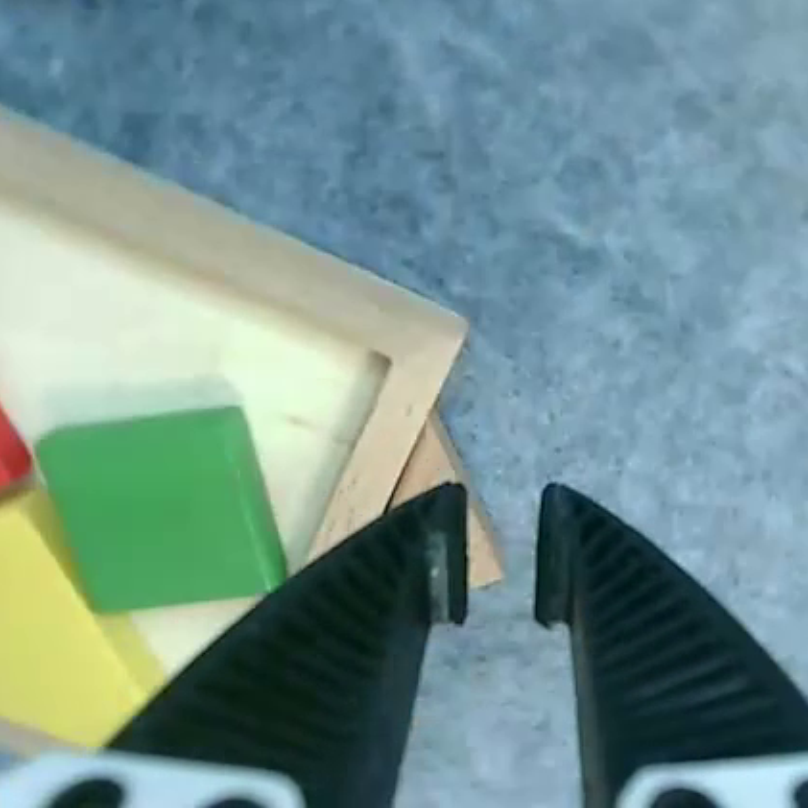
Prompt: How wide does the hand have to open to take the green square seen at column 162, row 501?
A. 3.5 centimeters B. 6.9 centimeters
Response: A

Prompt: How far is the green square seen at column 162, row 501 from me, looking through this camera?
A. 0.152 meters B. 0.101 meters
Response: A

